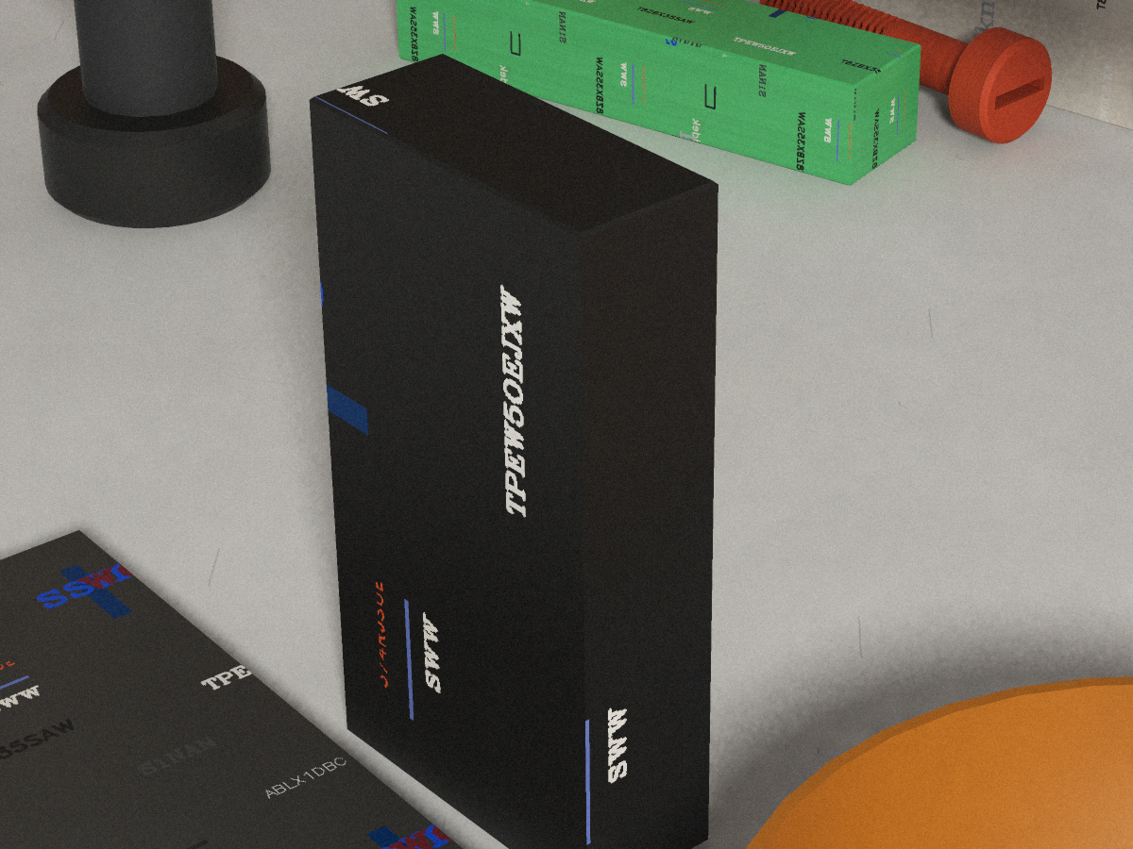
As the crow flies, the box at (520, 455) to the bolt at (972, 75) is 428 mm.
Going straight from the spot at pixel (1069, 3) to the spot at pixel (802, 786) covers 502 mm.
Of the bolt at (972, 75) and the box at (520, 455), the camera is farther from the bolt.
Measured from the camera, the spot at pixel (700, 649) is 665 mm away.
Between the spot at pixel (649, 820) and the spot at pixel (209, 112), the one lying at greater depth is the spot at pixel (209, 112).
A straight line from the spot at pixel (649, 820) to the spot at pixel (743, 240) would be 331 mm long.
